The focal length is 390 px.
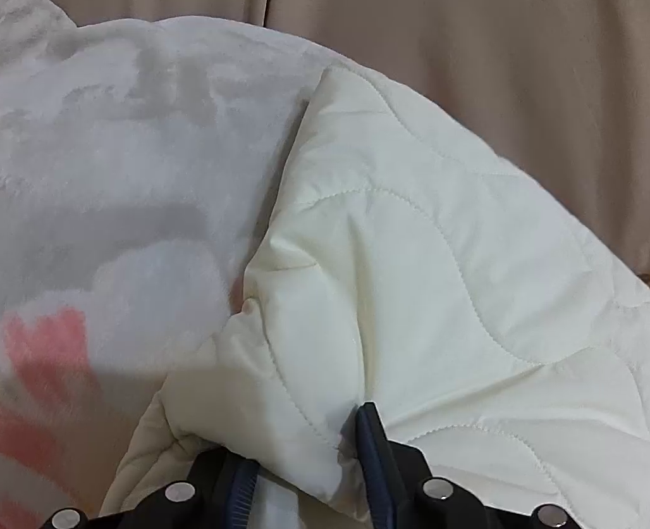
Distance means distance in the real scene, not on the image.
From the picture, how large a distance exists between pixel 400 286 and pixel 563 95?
21.4 centimetres

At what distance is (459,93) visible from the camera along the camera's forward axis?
25.4cm

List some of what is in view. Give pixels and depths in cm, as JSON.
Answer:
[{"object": "beige curtain", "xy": [528, 31], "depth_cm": 20.3}, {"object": "pale floral blanket", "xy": [23, 221], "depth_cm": 13.0}, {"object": "cream quilted jacket", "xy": [434, 285], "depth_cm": 14.8}]

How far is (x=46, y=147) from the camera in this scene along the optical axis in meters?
0.152

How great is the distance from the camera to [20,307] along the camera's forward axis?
11.2 cm

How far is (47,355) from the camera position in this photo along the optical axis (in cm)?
10.7

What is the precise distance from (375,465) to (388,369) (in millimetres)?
44

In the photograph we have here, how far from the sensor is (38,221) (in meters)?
0.133

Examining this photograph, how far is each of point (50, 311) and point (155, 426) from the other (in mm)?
64

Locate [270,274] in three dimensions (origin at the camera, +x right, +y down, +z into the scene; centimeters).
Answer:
(-1.7, 0.3, 12.2)

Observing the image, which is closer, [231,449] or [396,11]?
[231,449]

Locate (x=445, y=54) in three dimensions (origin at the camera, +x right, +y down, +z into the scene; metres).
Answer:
(0.086, -0.152, 0.239)

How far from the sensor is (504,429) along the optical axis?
133mm

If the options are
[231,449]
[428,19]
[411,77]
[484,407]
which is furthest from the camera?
[411,77]

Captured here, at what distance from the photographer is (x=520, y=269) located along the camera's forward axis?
0.568 ft

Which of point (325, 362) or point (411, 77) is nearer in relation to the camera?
point (325, 362)

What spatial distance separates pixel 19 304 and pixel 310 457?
0.392 feet

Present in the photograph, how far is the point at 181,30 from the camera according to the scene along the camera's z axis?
21.5 centimetres
